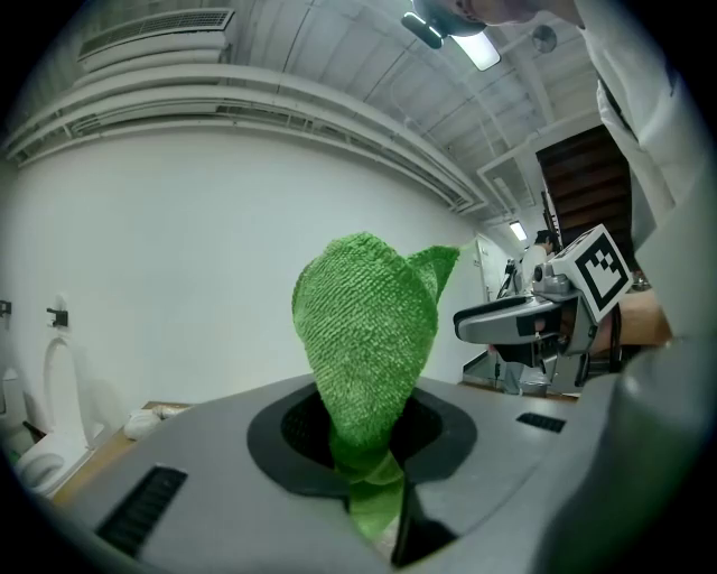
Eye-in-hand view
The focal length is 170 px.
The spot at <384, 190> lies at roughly 1.536 metres from the camera.
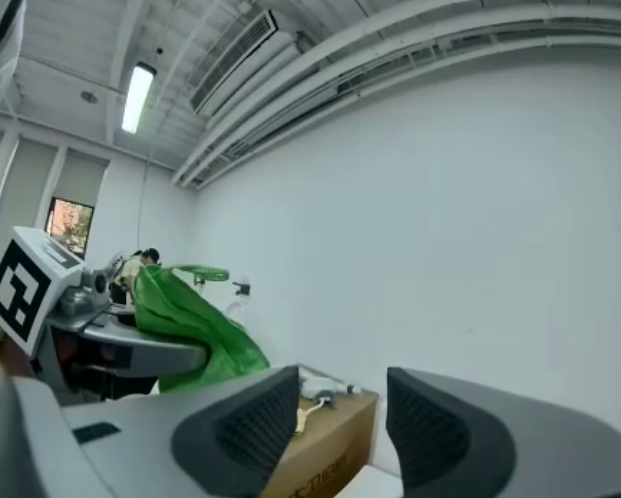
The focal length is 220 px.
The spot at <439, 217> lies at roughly 0.940 metres from the camera.
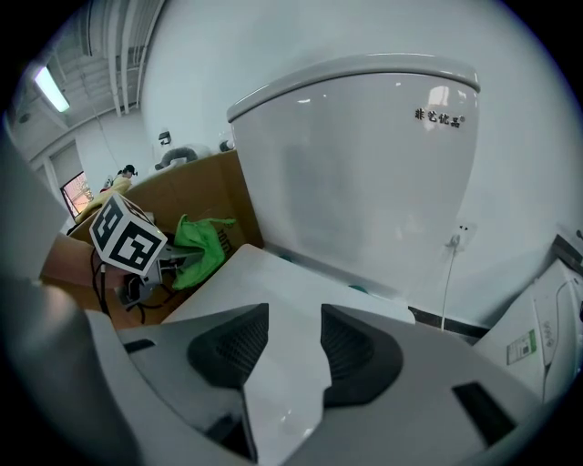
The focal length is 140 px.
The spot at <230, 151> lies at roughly 0.323 metres from the camera.
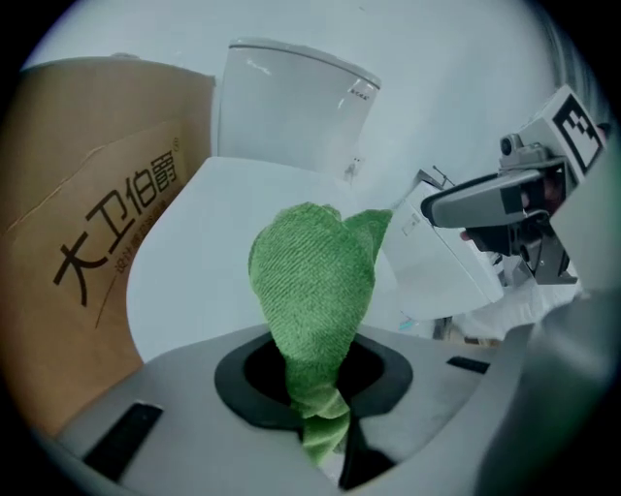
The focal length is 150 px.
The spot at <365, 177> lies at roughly 0.649 metres from the camera.
